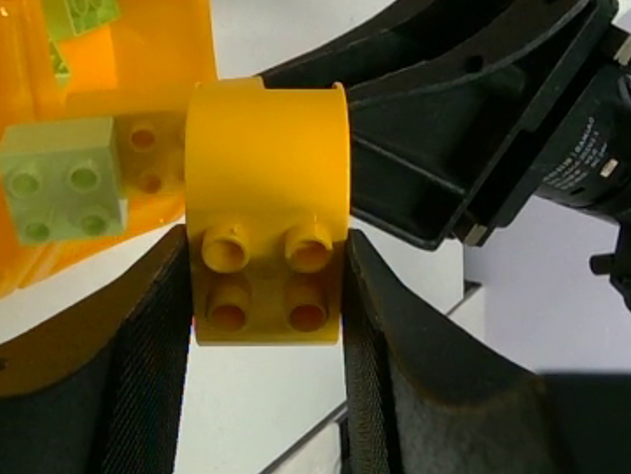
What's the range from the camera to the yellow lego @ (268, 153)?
approx. 13.0 centimeters
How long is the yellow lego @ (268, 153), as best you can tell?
approx. 5.2 centimeters
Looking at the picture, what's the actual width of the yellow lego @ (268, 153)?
approx. 3.1 centimeters
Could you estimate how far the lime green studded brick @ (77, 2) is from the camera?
approx. 37.8 centimeters
